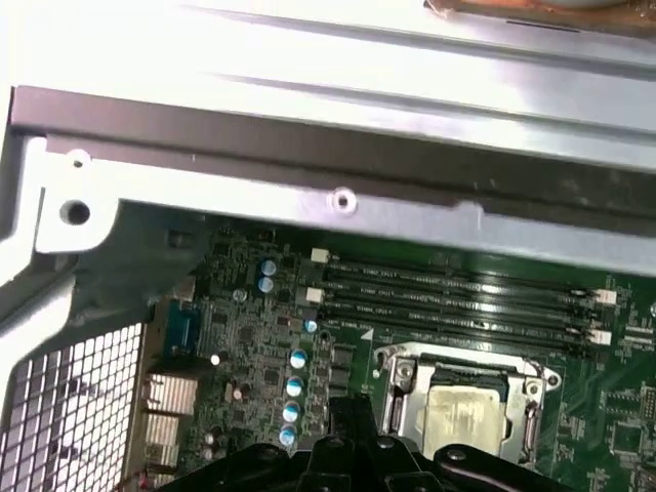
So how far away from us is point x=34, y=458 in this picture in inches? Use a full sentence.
The camera is separated from point x=34, y=458 by 4.8 inches.
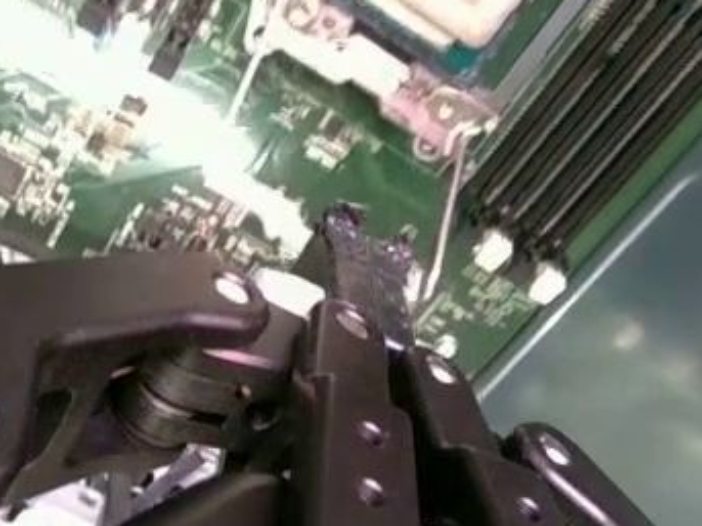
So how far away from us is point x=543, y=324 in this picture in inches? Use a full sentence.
The camera is separated from point x=543, y=324 by 10.2 inches.
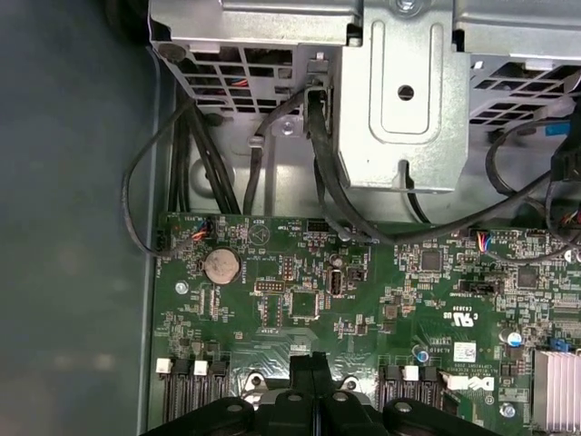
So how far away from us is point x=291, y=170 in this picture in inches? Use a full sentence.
The camera is separated from point x=291, y=170 by 9.0 inches.
